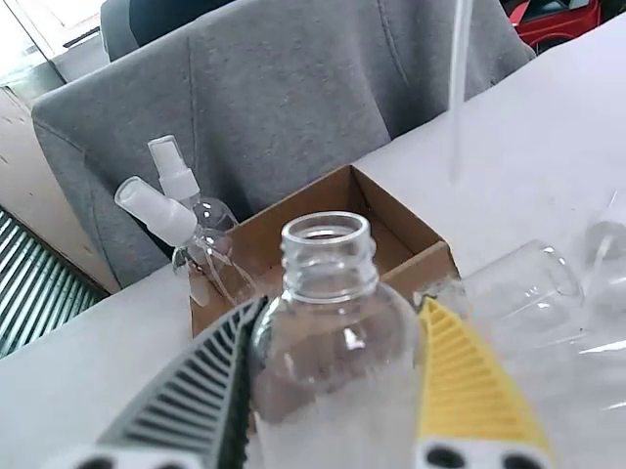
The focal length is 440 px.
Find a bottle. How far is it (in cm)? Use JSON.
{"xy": [335, 347], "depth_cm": 9.7}
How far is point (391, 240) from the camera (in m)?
0.34
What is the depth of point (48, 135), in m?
0.45
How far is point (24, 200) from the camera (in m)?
1.02
